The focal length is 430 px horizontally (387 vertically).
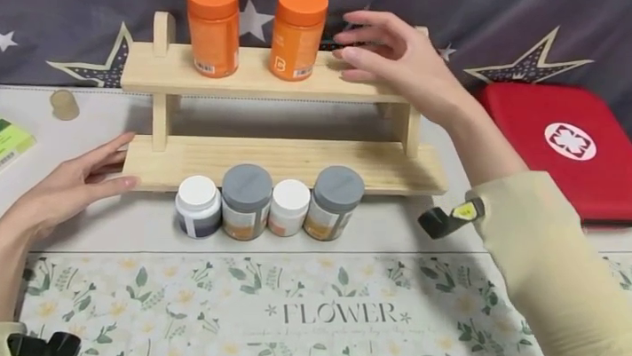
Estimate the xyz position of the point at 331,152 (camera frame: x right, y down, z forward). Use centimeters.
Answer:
(2.0, -3.7, 55.5)

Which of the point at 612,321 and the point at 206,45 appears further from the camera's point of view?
the point at 206,45

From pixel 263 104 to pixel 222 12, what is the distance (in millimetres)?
254

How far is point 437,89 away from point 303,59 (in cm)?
14.7

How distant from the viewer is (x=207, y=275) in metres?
0.486

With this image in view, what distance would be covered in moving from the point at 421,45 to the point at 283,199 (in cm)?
22.5

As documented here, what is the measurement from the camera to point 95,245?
48.3 cm

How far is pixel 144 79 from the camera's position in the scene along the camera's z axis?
0.457 metres

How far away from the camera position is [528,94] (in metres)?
0.641

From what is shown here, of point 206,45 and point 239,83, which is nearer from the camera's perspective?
point 206,45

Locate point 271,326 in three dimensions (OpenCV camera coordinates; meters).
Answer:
(-0.047, 0.169, 0.470)

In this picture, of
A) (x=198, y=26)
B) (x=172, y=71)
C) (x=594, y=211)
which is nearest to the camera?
(x=198, y=26)

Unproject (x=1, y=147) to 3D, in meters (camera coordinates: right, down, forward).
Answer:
(-0.396, -0.042, 0.510)

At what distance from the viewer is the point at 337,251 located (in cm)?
52.7

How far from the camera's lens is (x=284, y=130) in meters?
0.601

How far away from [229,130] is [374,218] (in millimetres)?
234

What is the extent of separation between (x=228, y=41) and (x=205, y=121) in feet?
0.610

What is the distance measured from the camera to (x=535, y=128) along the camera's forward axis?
61.0 centimetres

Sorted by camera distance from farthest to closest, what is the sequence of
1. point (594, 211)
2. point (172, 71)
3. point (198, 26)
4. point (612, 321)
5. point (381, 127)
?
point (381, 127)
point (594, 211)
point (172, 71)
point (198, 26)
point (612, 321)

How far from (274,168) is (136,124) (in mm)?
224

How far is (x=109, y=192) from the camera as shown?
45.4 cm

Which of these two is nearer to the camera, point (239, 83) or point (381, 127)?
point (239, 83)

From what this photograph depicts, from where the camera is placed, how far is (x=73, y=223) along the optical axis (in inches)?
19.38
